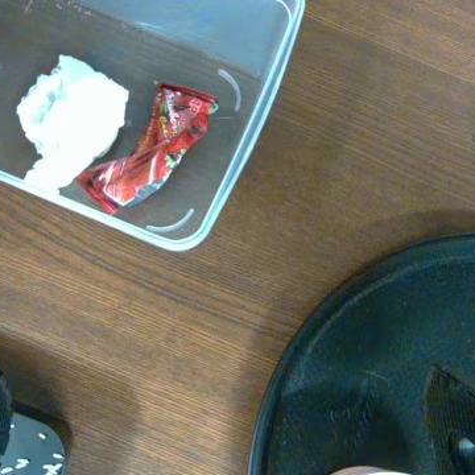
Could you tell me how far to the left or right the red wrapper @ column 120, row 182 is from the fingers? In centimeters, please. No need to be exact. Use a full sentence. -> The sideways correction needed to align the end effector with the red wrapper @ column 120, row 182 is 7 centimeters left.
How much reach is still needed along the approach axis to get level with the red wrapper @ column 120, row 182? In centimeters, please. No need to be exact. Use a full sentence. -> The along-axis distance from the fingertips to the red wrapper @ column 120, row 182 works out to 21 centimeters.
